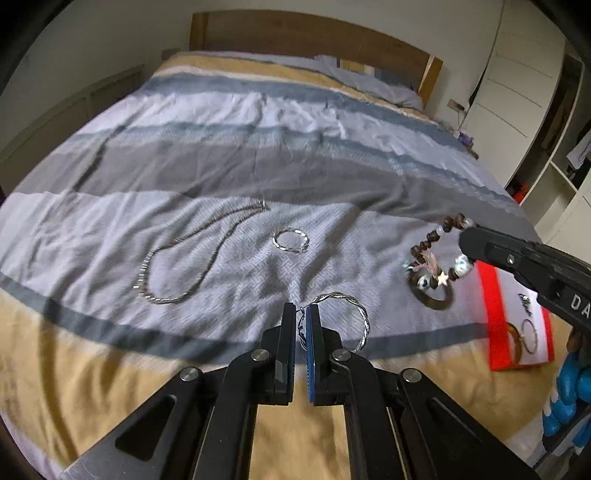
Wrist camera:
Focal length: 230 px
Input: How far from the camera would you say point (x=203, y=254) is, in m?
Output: 0.220
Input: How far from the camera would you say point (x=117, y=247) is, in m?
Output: 0.196
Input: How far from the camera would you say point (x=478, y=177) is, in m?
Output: 0.605
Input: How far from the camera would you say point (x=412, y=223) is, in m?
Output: 0.325
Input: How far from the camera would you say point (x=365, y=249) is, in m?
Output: 0.268
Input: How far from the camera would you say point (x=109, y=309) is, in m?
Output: 0.154
